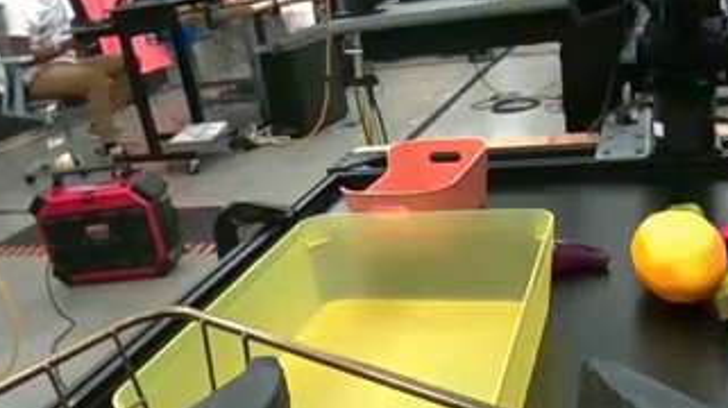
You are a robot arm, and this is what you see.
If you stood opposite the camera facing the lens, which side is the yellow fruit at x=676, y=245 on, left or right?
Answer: Left.
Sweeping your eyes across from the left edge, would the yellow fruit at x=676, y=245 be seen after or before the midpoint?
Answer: After.
